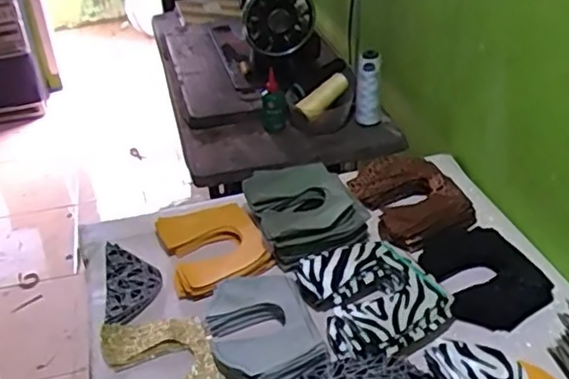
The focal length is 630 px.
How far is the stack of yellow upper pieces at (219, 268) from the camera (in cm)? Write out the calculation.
Endpoints: (174, 285), (270, 252)
Real size: about 14.4 cm
Size in the image = sqrt((270 - 174)^2 + (285 - 252)^2) = 102 px
Depth = focal length * real size / size in the image = 630 * 14.4 / 102 = 88.9 cm
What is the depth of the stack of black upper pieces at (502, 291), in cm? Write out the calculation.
Endpoints: (447, 234), (514, 328)
Real size: about 14.9 cm
Size in the image = sqrt((514 - 447)^2 + (328 - 234)^2) = 115 px
Depth = focal length * real size / size in the image = 630 * 14.9 / 115 = 81.6 cm
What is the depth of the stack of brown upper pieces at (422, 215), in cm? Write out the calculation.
Endpoints: (375, 159), (428, 242)
Real size: about 14.7 cm
Size in the image = sqrt((428 - 375)^2 + (242 - 159)^2) = 98 px
Depth = focal length * real size / size in the image = 630 * 14.7 / 98 = 94.5 cm
